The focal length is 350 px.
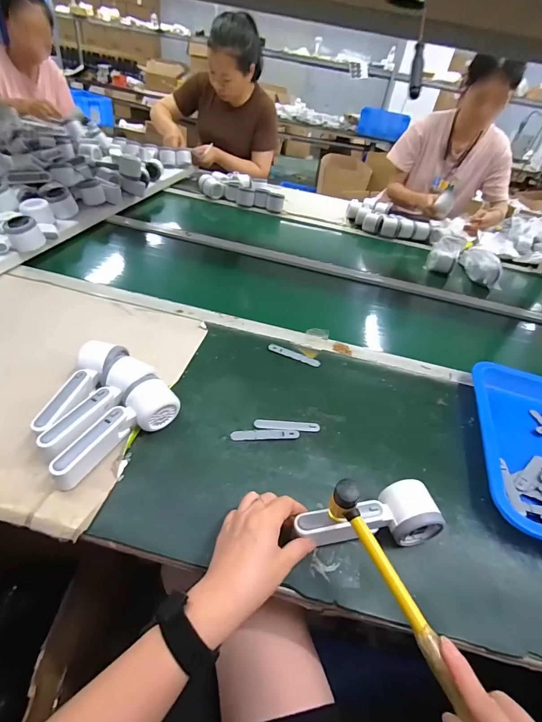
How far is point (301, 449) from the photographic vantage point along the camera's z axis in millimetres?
492

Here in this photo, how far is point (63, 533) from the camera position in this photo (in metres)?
0.37

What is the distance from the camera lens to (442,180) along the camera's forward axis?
145.1 centimetres

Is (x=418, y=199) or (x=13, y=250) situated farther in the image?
(x=418, y=199)

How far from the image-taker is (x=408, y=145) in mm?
1410

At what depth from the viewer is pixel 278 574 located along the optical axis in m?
0.32

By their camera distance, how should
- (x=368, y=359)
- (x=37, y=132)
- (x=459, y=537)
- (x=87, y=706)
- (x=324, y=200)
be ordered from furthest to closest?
(x=324, y=200) > (x=37, y=132) > (x=368, y=359) > (x=459, y=537) > (x=87, y=706)

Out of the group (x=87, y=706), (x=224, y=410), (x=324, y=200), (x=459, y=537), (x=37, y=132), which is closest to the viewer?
(x=87, y=706)

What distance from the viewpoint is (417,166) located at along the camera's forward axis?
146.9 cm

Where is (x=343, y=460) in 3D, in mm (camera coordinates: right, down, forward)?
(100, 138, 488)

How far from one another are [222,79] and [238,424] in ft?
4.84

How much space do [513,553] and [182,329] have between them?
1.896ft

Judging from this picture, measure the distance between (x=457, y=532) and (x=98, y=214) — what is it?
1.06m

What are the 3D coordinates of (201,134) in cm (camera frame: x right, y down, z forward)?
(-31.3, -101.8, 158.5)

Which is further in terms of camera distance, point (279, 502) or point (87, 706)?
point (279, 502)

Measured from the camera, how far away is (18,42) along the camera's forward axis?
1359 millimetres

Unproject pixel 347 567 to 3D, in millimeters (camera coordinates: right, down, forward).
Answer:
(83, 223, 382)

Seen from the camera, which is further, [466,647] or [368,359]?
[368,359]

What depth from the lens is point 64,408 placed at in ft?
1.43

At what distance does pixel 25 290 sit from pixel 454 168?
1.57 m

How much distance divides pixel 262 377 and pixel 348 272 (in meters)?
0.55

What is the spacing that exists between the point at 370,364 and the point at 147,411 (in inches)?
15.61

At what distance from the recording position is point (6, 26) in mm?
1325
